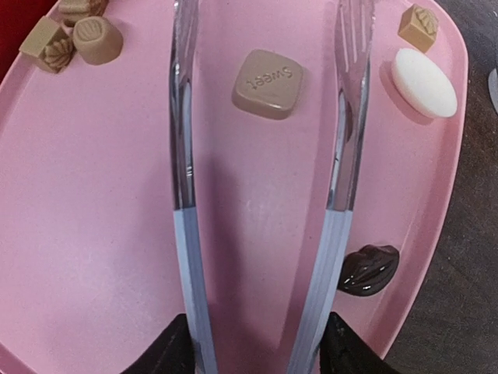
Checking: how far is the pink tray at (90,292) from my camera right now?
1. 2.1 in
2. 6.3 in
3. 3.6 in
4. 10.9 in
3
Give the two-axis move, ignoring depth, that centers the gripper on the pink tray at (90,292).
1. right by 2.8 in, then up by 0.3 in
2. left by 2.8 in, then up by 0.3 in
2
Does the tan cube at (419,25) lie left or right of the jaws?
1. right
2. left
1
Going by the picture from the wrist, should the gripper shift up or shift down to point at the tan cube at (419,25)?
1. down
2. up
2
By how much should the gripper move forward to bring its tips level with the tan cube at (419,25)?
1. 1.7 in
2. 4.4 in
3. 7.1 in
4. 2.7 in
4
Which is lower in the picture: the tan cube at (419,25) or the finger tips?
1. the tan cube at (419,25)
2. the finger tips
2
